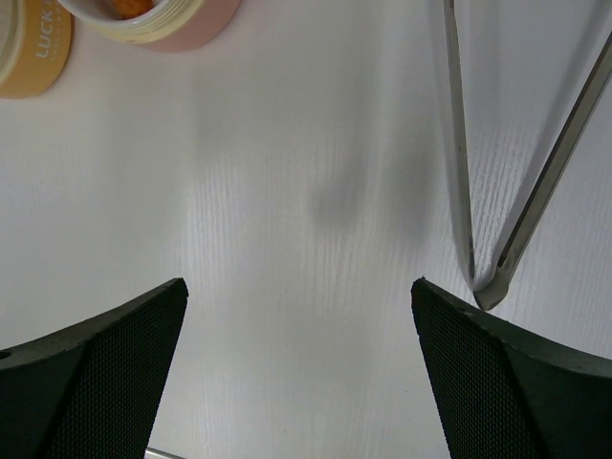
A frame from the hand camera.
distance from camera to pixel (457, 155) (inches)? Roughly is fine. It's 9 inches away.
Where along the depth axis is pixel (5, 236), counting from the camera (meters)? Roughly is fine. The camera is 0.33 meters from pixel (5, 236).
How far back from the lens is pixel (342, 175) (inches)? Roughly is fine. Pixel (342, 175) sits about 9 inches away.
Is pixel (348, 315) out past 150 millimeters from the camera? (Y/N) Y
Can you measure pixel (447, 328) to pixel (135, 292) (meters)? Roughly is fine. ~0.27 meters
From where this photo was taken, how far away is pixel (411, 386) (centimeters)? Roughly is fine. The depth is 26 centimeters.
